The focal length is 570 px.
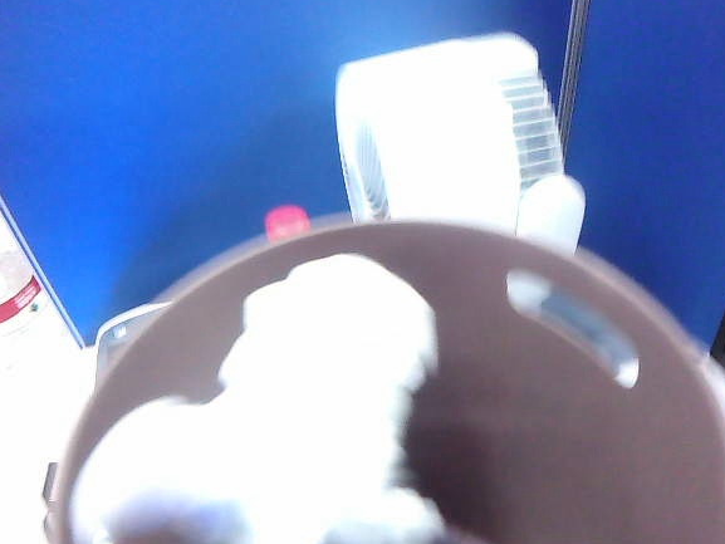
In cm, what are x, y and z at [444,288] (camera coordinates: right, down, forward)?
(4.0, 0.8, 28.2)

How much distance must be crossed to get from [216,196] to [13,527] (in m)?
0.347

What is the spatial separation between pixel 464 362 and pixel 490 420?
37mm

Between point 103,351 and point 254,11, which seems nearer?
point 254,11

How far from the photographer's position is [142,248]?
61.1 cm

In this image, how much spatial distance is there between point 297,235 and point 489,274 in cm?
9.1

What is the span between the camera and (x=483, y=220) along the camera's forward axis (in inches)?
17.17

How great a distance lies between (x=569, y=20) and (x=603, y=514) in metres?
0.535

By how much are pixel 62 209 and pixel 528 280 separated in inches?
18.83

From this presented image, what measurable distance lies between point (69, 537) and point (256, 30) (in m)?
0.466

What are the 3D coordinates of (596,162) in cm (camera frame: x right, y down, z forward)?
(25.7, -12.0, 62.6)

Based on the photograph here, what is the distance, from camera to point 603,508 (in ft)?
0.796

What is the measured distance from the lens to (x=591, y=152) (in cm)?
63.1

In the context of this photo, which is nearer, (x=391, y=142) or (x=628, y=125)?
(x=391, y=142)

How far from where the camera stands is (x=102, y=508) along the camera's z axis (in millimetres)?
176

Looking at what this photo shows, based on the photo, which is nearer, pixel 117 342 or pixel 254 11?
pixel 254 11

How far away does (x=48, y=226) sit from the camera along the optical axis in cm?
56.5

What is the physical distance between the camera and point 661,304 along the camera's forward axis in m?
0.584

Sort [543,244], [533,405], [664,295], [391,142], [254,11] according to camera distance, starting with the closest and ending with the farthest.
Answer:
[543,244] → [533,405] → [391,142] → [254,11] → [664,295]

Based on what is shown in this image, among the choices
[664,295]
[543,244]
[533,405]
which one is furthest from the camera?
[664,295]

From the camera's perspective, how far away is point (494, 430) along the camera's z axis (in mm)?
312

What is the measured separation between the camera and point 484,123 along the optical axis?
42.2 centimetres

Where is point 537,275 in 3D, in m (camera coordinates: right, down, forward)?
(0.076, 0.002, 0.248)
